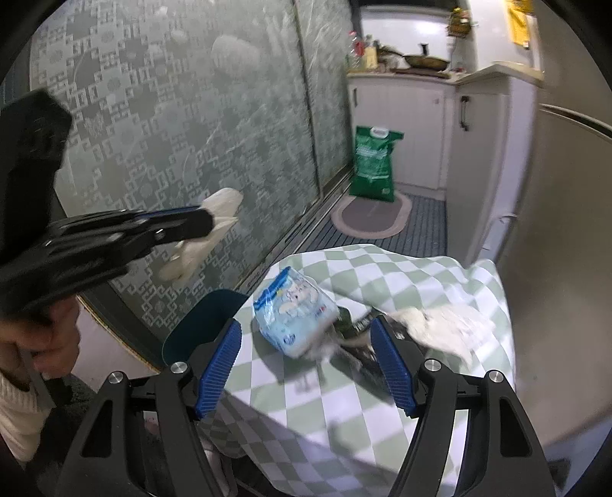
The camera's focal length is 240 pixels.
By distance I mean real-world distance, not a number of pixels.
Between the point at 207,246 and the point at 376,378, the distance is 16.1 centimeters.
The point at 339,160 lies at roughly 131.1 centimeters from the camera.
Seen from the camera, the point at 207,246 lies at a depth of 14.7 centimeters.
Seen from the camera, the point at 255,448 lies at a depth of 18.2 centimeters.
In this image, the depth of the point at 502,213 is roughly 36.5 centimeters.
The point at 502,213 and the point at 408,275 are 34.2 centimeters apart.
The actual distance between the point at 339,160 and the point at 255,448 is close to 139.6 centimeters.
